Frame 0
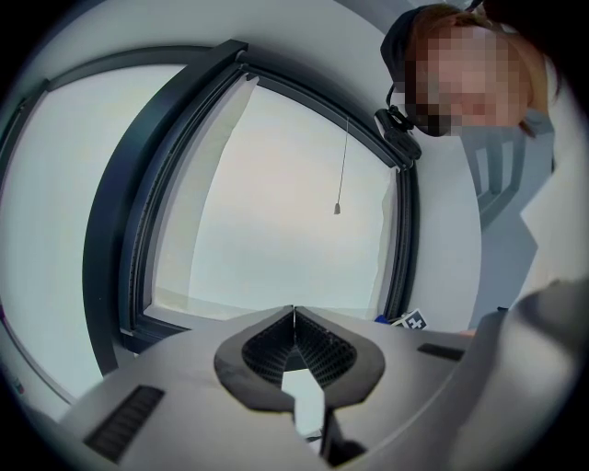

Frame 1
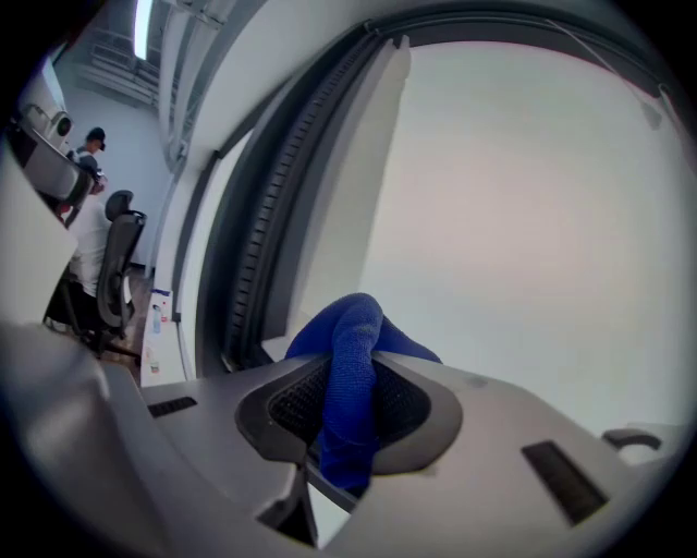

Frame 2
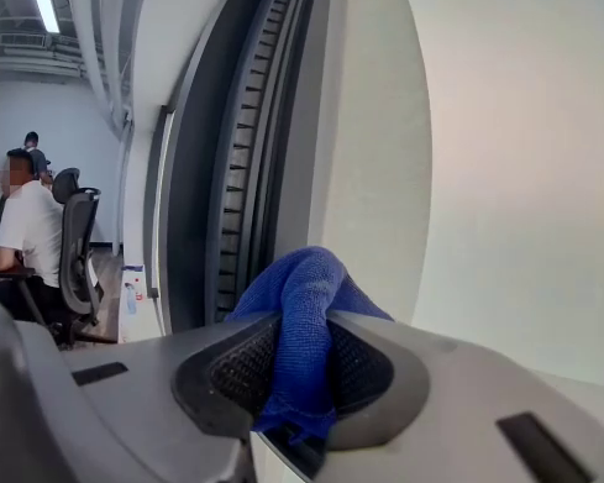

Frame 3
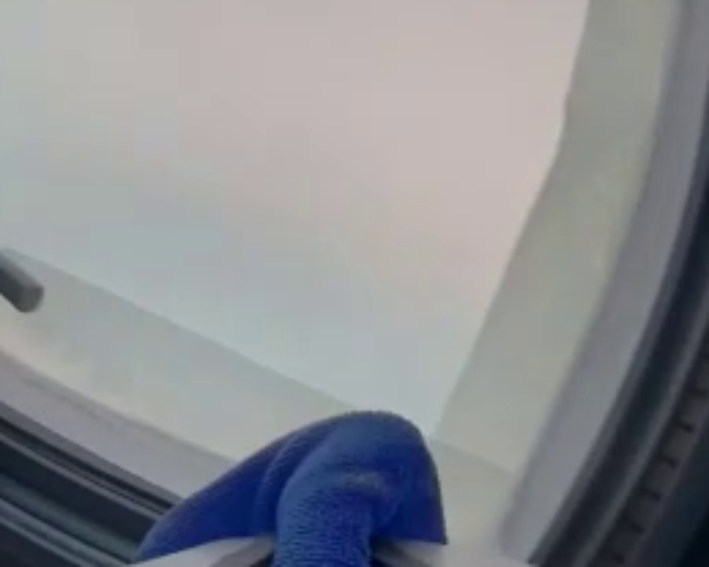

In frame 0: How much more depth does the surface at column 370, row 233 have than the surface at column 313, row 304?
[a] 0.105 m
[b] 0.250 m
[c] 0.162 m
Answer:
[a]
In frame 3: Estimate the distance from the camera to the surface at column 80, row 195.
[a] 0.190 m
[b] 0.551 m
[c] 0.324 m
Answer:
[a]
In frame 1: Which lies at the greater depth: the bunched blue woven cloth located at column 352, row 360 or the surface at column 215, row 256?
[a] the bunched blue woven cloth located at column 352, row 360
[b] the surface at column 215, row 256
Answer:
[b]
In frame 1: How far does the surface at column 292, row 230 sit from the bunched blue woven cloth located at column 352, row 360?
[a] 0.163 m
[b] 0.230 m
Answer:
[a]
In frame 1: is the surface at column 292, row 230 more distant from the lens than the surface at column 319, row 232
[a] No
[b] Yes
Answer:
[a]
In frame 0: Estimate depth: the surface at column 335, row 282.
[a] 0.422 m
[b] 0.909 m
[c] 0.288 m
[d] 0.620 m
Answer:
[a]
